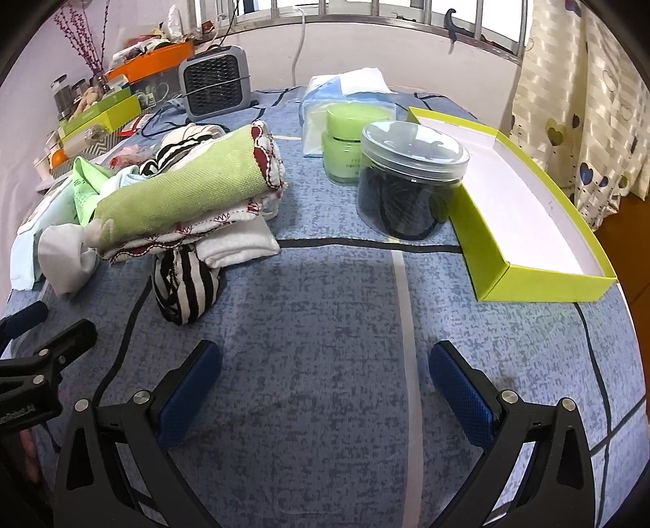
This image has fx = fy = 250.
The spot at pixel [473, 160] lies at roughly nine inches from the camera.
Given the spot at pixel [148, 352] and the spot at pixel [306, 228], the farther one from the lens is the spot at pixel [306, 228].
The distance between the lens and the spot at pixel [307, 234] is six inches.
